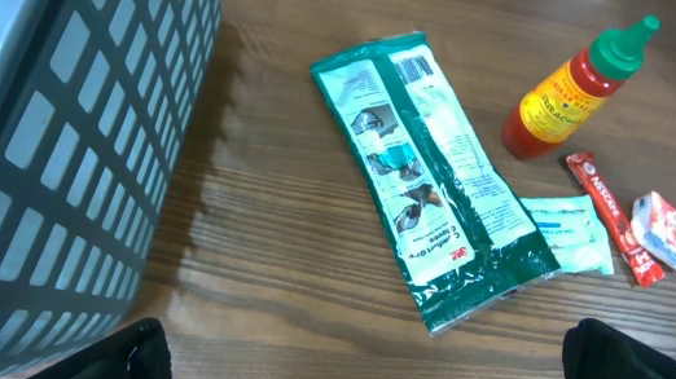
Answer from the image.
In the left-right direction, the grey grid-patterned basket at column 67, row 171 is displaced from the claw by one hundred thirty-nine millimetres left.
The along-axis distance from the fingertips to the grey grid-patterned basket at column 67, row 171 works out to one hundred three millimetres.
